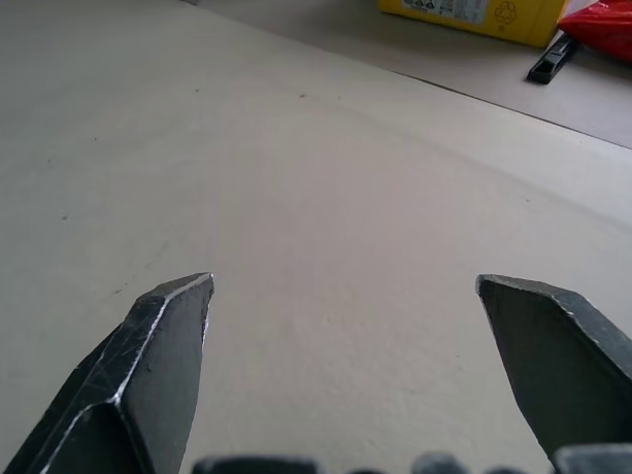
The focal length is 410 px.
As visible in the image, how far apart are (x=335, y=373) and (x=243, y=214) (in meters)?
0.091

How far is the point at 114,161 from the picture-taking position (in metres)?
0.233

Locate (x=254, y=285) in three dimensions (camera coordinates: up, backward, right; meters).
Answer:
(-0.020, -0.168, -0.026)

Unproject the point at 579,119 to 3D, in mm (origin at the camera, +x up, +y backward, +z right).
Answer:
(72, -240, 160)

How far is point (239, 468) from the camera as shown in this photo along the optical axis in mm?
50

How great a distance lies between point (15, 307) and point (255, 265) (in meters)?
0.102

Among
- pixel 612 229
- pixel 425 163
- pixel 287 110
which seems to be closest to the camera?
pixel 612 229

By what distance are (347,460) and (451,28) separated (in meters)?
0.342

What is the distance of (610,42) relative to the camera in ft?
0.825

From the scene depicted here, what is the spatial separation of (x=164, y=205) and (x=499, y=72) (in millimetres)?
242

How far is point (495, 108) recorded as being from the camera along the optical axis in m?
0.252

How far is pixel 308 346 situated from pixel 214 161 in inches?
4.96

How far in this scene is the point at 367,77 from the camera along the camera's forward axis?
0.285 m

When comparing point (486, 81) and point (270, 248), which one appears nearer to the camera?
point (270, 248)

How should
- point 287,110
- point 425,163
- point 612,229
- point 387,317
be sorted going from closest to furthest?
point 387,317 < point 612,229 < point 425,163 < point 287,110

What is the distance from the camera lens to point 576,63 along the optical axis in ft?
0.932

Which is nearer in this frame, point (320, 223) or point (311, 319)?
point (311, 319)

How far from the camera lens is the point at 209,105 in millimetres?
268

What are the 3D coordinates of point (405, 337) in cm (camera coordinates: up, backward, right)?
(-3.7, -14.8, 3.3)

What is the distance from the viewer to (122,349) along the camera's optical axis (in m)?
0.065

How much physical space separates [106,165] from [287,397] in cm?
17.3

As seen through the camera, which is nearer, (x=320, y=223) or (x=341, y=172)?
(x=320, y=223)

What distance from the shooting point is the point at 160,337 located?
0.070 m
